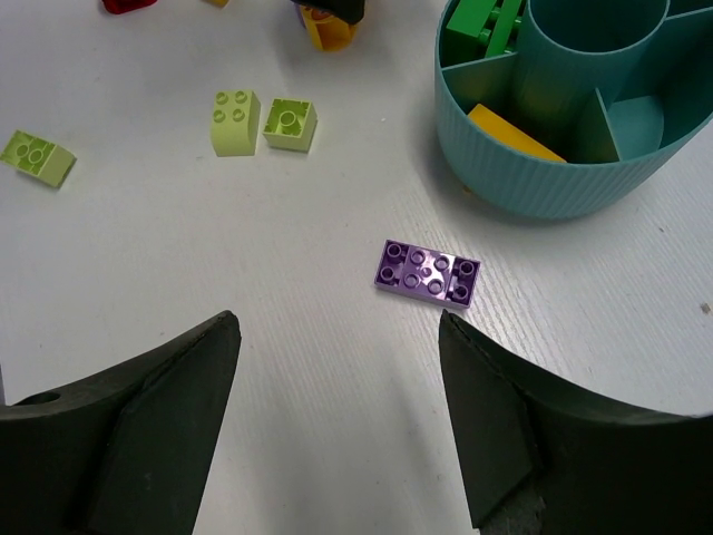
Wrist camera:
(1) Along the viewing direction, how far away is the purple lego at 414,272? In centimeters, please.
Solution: 28.6 centimeters
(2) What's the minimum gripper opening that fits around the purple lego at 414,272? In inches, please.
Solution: 1.3 inches
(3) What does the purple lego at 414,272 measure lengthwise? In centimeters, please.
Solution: 6.3 centimeters
